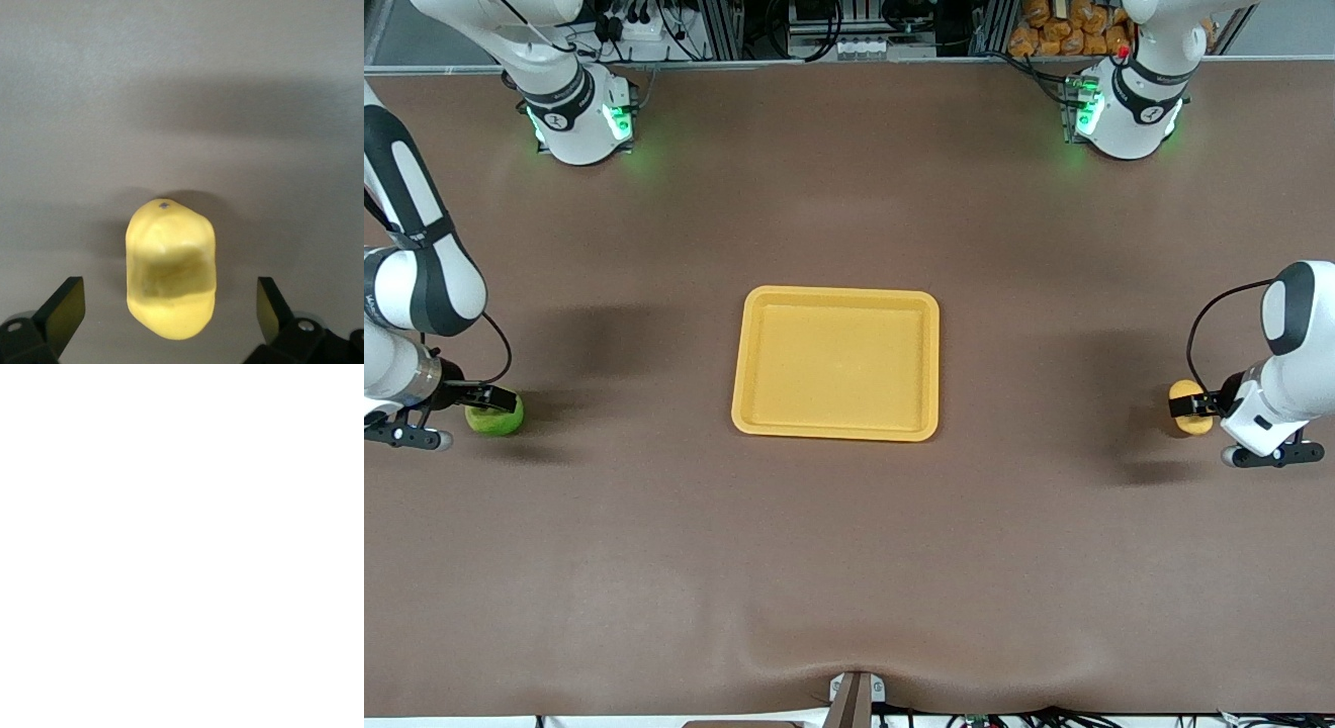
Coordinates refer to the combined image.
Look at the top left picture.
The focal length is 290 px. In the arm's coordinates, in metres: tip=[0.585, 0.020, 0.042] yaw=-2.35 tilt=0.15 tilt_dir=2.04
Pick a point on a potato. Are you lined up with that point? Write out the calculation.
Potato: at (171, 268)
Spot straight below the gripper: (171, 296)
Error right in the picture ≈ 0.002 m
Error up in the picture ≈ 0.020 m
Picture right, in the arm's axes = (cos(yaw), sin(yaw)) = (cos(-2.35), sin(-2.35)) = (-0.703, -0.711)
Picture up, in the arm's axes = (-sin(yaw), cos(yaw)) = (0.711, -0.703)
Move = error right · picture right + error up · picture up = 0.002 · (-0.703, -0.711) + 0.020 · (0.711, -0.703) = (0.013, -0.015) m
Goal = tip + move = (0.585, 0.020) + (0.013, -0.015) = (0.598, 0.005) m
Length of the move = √(0.013² + (-0.015)²) = 0.01985 m
Lined up (within 0.02 m)? 0.01985 < 0.02, so yes
